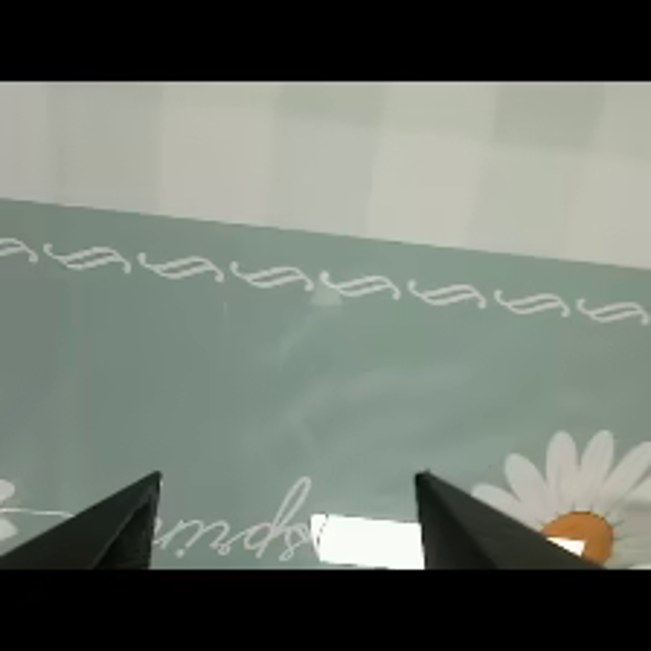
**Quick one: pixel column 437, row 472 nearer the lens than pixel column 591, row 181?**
No.

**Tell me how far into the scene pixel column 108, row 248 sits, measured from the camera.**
Approximately 27.2 cm.

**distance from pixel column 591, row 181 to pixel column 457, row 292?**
Approximately 6.8 cm.

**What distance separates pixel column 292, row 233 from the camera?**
Approximately 27.4 cm.

